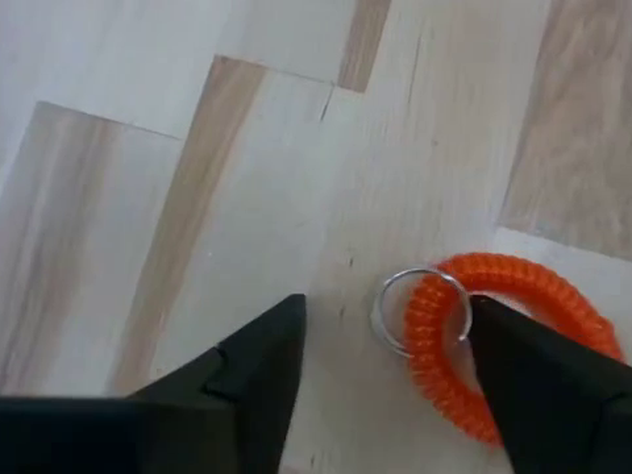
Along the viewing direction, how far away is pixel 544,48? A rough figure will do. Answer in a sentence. The depth is 11 cm.
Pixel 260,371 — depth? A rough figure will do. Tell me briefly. Looks like 7 cm.
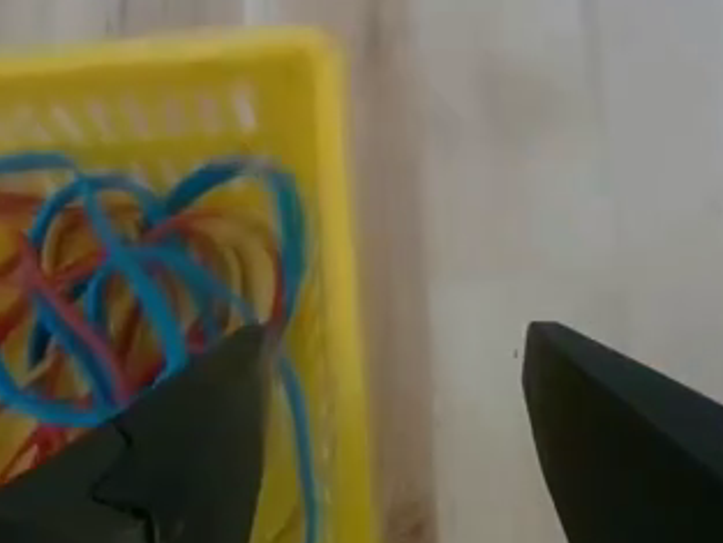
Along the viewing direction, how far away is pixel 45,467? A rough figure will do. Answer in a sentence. The depth is 6 cm.
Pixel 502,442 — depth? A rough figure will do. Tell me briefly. Looks like 17 cm.
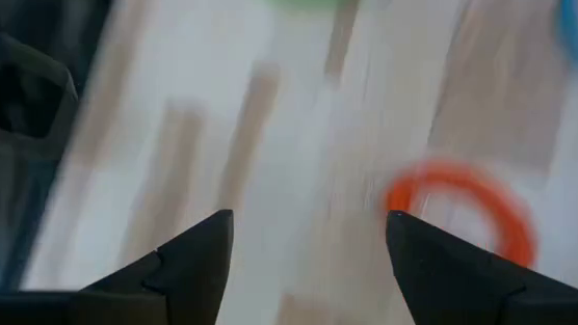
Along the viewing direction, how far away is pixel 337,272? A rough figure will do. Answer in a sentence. The depth is 14 cm.
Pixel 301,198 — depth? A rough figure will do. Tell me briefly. Looks like 15 cm.
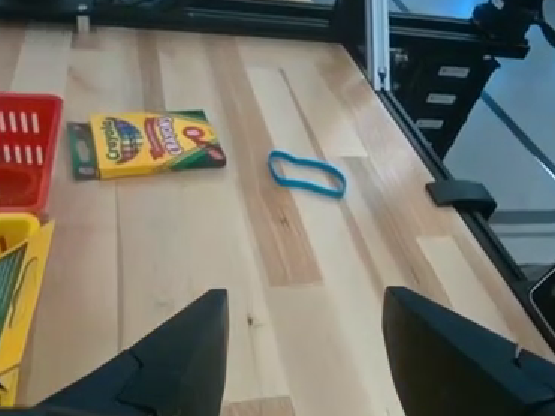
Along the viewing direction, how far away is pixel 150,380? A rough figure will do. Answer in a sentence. The depth is 6 cm.
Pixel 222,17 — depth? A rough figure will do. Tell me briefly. Looks like 57 cm.
